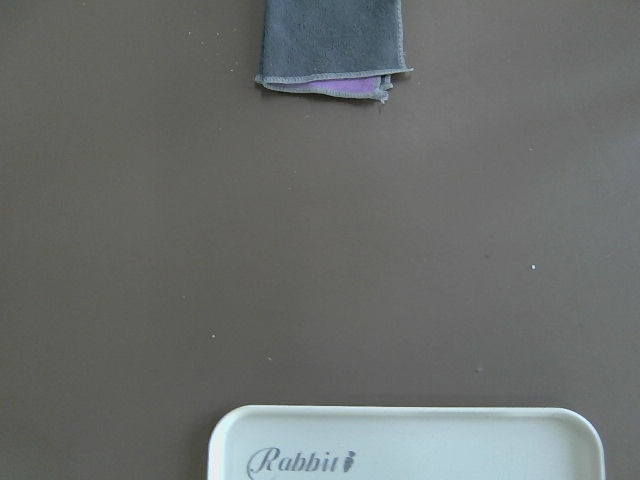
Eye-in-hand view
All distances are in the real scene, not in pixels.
The vector from the spot at (349, 228) to the spot at (433, 206) has a length of 7.6 centimeters.
Judging by eye, the spot at (349, 228) is 40.4 centimeters from the camera.
The Euclidean distance from the spot at (264, 32) to the spot at (177, 134) measures 12.4 centimeters.
The depth at the spot at (43, 129) is 43.2 centimeters.
The segment joining the spot at (43, 129) and the spot at (356, 167) has a length of 29.5 centimeters.
From the lens, the spot at (264, 32) is about 42.7 centimeters away.
